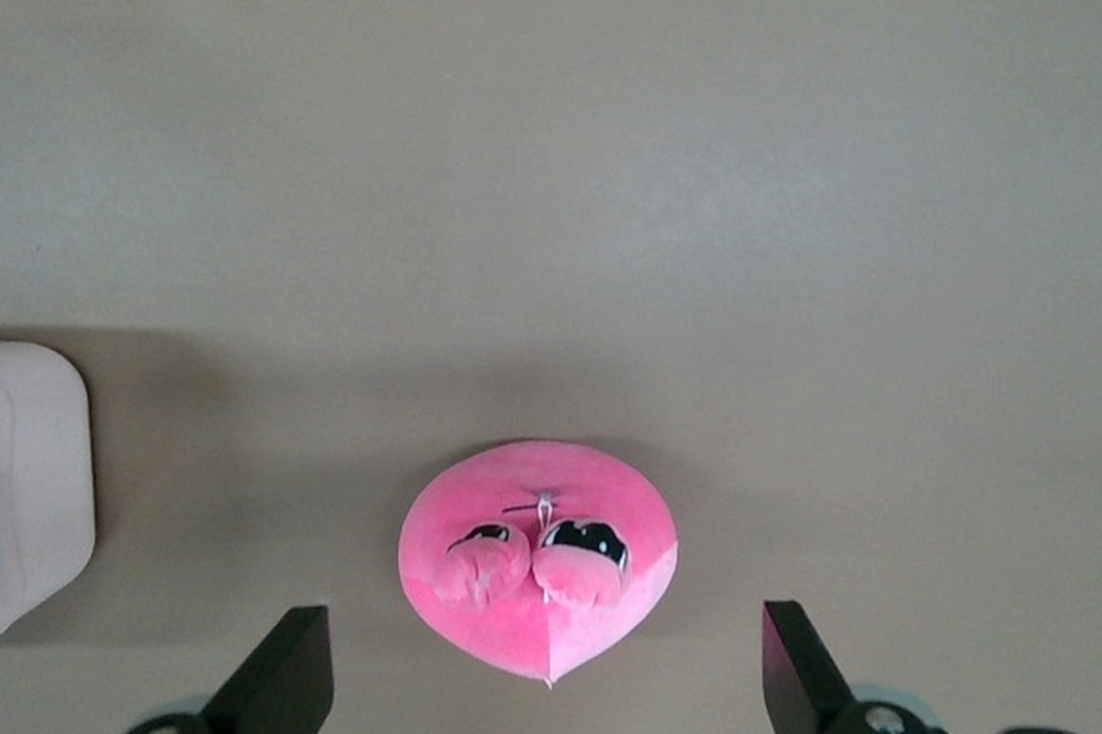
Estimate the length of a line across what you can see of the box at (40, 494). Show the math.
Actual size ≈ 18.4 cm
Edges: (40, 346), (40, 602)
Apparent size = 602 − 346 = 256 px
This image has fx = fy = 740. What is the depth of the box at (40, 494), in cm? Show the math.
Depth = focal length × actual size ÷ apparent size = 740 × 18.4 ÷ 256 = 53.2 cm
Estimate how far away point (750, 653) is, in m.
0.591
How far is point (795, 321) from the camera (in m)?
0.563
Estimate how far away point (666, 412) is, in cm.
57.2
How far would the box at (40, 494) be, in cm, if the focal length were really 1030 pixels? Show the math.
Depth = focal length × actual size ÷ apparent size = 1030 × 18.4 ÷ 256 = 74.0 cm
